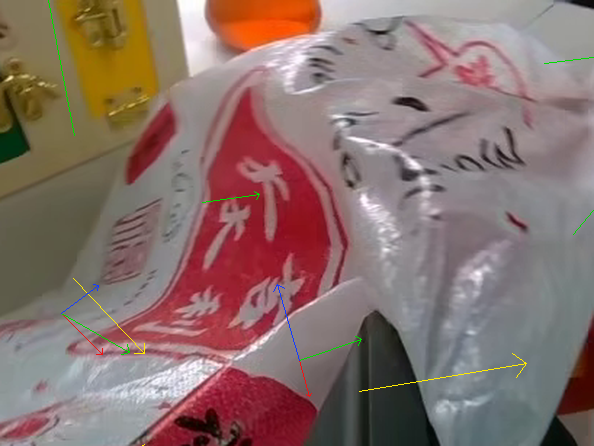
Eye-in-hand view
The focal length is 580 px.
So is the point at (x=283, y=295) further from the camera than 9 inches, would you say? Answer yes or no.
No
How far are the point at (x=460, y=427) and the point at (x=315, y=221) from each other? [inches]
Around 3.5 inches.
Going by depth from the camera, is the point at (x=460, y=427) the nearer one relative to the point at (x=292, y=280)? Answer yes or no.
Yes
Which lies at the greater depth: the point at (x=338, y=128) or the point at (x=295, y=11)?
I'd go with the point at (x=295, y=11).
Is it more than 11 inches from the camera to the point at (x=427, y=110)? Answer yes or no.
No
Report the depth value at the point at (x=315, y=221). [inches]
Approximately 5.7 inches.
